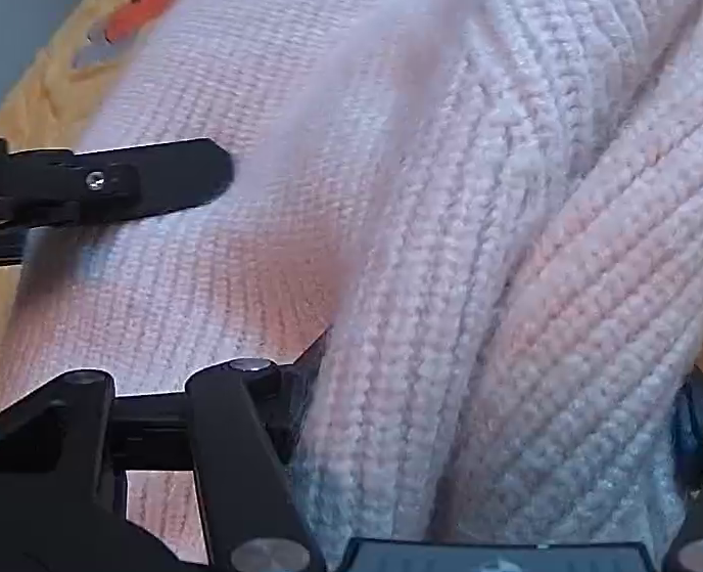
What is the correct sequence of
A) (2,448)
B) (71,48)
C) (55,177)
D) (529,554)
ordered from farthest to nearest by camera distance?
1. (71,48)
2. (55,177)
3. (2,448)
4. (529,554)

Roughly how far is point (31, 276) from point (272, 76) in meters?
0.08

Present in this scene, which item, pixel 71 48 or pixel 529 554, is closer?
pixel 529 554

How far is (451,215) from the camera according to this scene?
107 mm

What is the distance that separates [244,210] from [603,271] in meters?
0.09

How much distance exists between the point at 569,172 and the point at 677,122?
19mm

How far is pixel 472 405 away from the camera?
106 millimetres

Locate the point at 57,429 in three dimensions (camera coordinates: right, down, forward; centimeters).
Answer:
(-3.7, 1.9, 9.1)

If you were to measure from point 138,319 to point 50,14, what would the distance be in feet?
2.96

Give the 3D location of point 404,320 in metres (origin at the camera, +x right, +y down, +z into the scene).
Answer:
(0.007, 0.005, 0.105)

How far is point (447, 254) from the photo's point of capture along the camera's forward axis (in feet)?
0.35

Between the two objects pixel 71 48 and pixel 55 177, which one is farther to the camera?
pixel 71 48

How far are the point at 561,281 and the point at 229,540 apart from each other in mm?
61

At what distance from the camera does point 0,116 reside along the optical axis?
58.2 cm

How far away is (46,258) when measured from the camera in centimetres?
18.4

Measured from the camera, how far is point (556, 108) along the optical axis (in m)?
0.11

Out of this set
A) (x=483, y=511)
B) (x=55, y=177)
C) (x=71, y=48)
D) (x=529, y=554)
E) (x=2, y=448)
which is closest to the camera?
(x=529, y=554)

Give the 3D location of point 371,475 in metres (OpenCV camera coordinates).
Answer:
(0.002, 0.026, 0.102)

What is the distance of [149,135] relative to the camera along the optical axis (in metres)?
0.20

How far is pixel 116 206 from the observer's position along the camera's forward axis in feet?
0.57

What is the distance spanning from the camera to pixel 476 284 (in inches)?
4.19

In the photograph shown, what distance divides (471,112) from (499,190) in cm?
1.2
